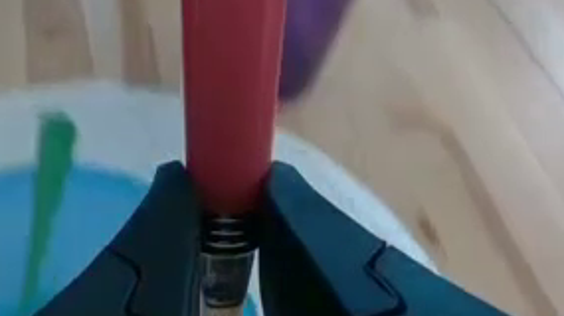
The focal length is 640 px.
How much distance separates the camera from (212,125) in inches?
3.61

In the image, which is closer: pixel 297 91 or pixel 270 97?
pixel 270 97

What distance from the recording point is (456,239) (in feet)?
1.268

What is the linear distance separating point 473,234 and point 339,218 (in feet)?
1.045

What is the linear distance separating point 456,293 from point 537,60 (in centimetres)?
45.4

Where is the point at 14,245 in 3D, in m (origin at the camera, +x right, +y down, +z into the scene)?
(-0.124, 0.041, 0.289)

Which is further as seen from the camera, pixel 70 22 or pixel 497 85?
pixel 497 85

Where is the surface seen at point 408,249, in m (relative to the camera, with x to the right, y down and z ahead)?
(0.067, 0.049, 0.372)

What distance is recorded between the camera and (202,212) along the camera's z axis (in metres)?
0.088

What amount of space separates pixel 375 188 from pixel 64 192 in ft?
0.613

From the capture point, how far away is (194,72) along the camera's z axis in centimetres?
8.9

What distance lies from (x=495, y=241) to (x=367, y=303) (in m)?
0.342

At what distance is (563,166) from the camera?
0.434m

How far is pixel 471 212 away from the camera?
0.400 meters

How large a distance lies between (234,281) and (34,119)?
30.6 centimetres

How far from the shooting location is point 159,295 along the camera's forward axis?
0.065 m

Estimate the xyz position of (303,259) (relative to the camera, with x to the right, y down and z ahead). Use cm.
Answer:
(0.2, 1.2, 8.0)

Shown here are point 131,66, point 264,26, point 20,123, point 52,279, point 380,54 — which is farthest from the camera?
point 380,54

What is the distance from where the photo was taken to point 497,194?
41.1cm

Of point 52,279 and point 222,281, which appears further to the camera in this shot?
point 52,279

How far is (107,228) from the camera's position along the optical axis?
29.6 centimetres

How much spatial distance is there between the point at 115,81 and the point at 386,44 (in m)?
0.194

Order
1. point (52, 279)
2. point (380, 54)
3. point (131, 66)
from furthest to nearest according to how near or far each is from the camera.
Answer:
point (380, 54), point (131, 66), point (52, 279)
